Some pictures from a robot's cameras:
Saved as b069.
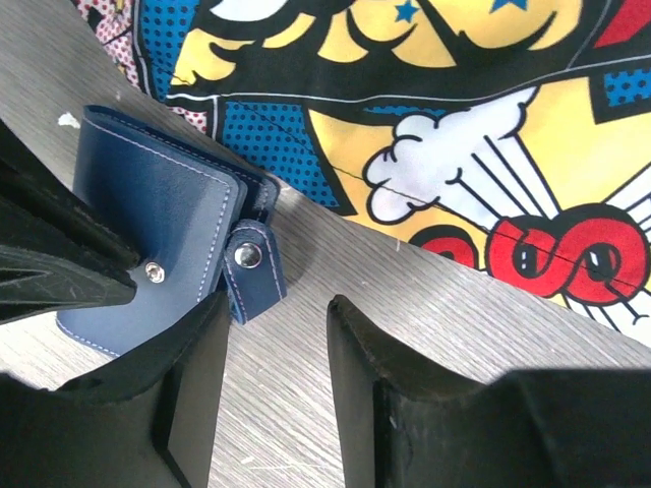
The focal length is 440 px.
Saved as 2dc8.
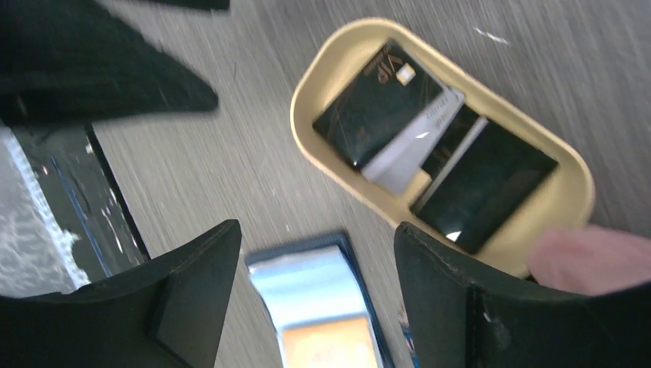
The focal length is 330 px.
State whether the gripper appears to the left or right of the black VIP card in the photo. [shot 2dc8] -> left
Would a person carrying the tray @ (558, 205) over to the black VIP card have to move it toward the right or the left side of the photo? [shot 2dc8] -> left
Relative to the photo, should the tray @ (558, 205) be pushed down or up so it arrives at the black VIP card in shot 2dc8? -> up
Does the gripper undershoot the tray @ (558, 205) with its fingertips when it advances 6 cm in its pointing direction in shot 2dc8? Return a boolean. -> false
